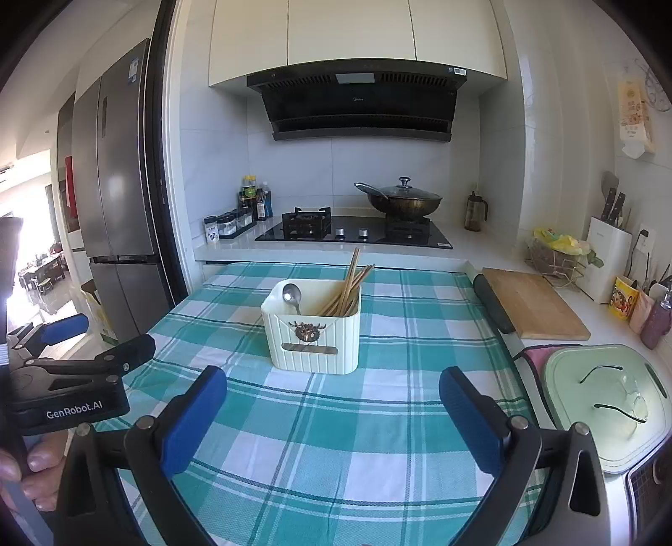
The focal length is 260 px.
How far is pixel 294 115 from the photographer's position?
1.014 m

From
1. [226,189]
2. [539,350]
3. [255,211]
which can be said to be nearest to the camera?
[539,350]

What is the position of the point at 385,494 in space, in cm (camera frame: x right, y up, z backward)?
(6.8, -25.6, -24.5)

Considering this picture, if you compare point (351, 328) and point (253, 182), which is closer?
point (351, 328)

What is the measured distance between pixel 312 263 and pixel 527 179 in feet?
2.786

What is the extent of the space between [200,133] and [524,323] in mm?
1267

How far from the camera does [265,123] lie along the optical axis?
1.175 m

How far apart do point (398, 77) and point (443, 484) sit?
1232mm

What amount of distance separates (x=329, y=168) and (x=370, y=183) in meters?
0.229

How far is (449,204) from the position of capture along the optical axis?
120.8cm

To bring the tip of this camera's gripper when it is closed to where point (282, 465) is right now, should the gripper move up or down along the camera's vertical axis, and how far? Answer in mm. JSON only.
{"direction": "down", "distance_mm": 201}

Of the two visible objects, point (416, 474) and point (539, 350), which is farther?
point (539, 350)

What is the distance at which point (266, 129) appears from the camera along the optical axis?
119.1 centimetres

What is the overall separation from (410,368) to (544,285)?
49.0 centimetres

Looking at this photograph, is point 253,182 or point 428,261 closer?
point 428,261

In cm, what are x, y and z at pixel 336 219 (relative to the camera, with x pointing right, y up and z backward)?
(2.4, 35.1, -124.4)

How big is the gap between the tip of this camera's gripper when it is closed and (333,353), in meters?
0.300

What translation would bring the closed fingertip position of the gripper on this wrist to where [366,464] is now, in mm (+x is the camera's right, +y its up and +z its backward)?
(45, -198, -159)

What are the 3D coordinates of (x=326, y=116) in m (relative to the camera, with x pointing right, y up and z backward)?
(-0.026, 0.810, -1.003)

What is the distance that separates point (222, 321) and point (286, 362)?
0.805ft

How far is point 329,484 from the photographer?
263 mm

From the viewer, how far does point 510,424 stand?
2.63 inches

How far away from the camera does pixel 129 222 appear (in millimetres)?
879

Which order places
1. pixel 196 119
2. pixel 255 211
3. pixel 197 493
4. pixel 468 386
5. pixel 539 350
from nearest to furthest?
pixel 468 386, pixel 197 493, pixel 539 350, pixel 196 119, pixel 255 211

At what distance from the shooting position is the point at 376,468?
0.282 m

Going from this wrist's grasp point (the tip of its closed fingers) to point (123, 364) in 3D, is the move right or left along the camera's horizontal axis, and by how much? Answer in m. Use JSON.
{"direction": "left", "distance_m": 0.124}

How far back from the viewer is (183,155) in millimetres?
780
